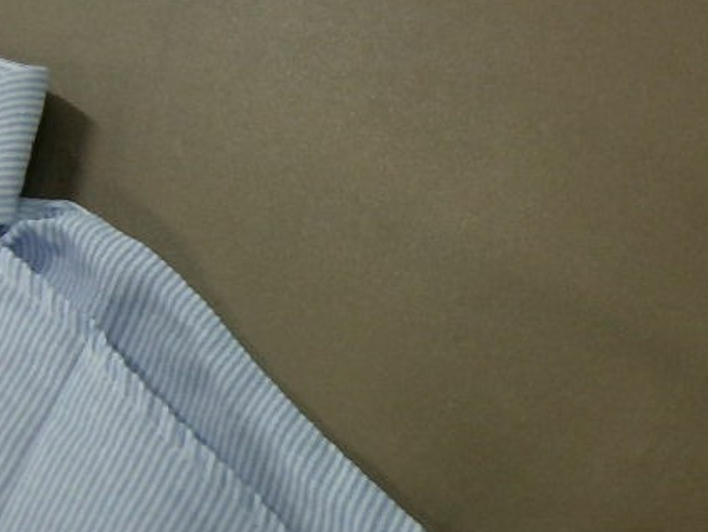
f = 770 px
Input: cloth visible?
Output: yep
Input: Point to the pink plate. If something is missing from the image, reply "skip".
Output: skip
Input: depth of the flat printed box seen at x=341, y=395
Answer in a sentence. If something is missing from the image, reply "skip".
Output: skip
